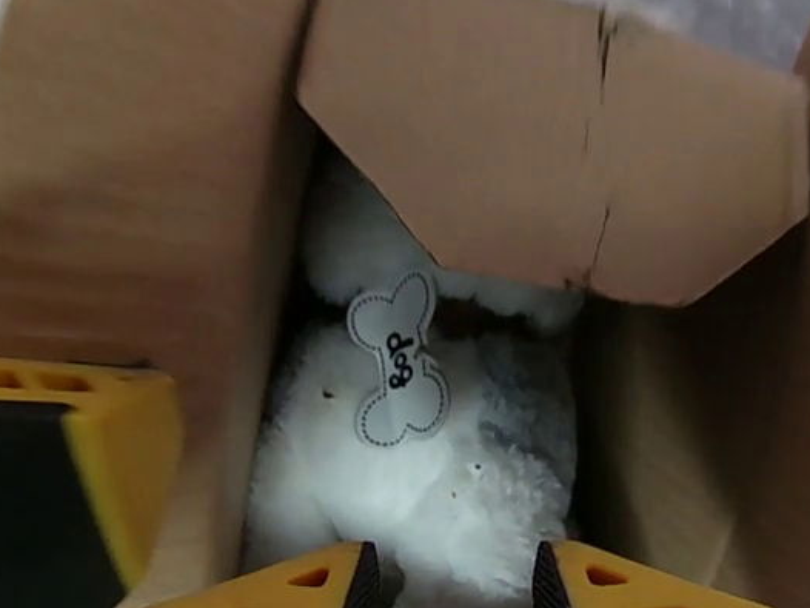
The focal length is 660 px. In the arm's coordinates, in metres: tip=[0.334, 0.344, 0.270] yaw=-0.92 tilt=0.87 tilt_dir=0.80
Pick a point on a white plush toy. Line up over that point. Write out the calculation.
White plush toy: pixel (433, 497)
Spot straight below the gripper: (515, 529)
Error right in the image ≈ -0.023 m
Error up in the image ≈ 0.010 m
Image right, in the arm's axes = (cos(yaw), sin(yaw)) = (cos(-0.92), sin(-0.92)) = (0.606, -0.796)
Image up, in the arm's axes = (-sin(yaw), cos(yaw)) = (0.796, 0.606)
Move = error right · image right + error up · image up = -0.023 · (0.606, -0.796) + 0.010 · (0.796, 0.606) = (-0.006, 0.024) m
Goal = tip + move = (0.334, 0.344) + (-0.006, 0.024) = (0.328, 0.368) m
Distance to move = √((-0.006)² + 0.024²) = 0.025 m
Already lined up (within 0.02 m)? 0.025 ≥ 0.02, so no
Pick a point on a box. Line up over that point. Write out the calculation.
Box: pixel (773, 420)
Spot straight below the gripper: (515, 529)
Error right in the image ≈ 0.068 m
Error up in the image ≈ 0.023 m
Image right, in the arm's axes = (cos(yaw), sin(yaw)) = (cos(-0.92), sin(-0.92)) = (0.606, -0.796)
Image up, in the arm's axes = (-sin(yaw), cos(yaw)) = (0.796, 0.606)
Move = error right · image right + error up · image up = 0.068 · (0.606, -0.796) + 0.023 · (0.796, 0.606) = (0.060, -0.040) m
Goal = tip + move = (0.334, 0.344) + (0.060, -0.040) = (0.394, 0.304) m
Distance to move = √(0.060² + (-0.040)²) = 0.072 m
Already lined up (within 0.02 m)? 0.072 ≥ 0.02, so no
